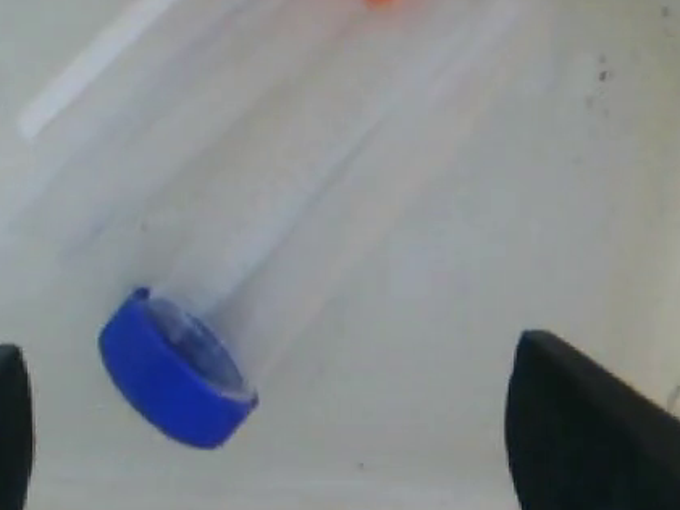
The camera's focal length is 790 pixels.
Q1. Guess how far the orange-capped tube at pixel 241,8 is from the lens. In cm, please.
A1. 15.5 cm

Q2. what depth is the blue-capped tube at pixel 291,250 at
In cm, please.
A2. 17.5 cm

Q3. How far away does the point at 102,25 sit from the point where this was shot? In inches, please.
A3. 6.0 in

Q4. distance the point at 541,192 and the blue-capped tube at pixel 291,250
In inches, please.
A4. 2.2 in

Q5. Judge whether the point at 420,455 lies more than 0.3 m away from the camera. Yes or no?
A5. No

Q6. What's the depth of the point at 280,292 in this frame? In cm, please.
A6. 17.8 cm

